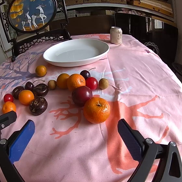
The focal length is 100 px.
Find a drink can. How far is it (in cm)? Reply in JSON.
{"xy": [116, 35], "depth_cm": 41.1}
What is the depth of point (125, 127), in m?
0.09
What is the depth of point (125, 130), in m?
0.09
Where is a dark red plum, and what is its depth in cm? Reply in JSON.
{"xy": [81, 95], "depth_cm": 18.0}
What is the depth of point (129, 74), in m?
0.25
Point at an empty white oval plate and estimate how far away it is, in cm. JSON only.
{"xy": [76, 52], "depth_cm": 38.8}
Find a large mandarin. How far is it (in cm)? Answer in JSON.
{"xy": [96, 110], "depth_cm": 14.9}
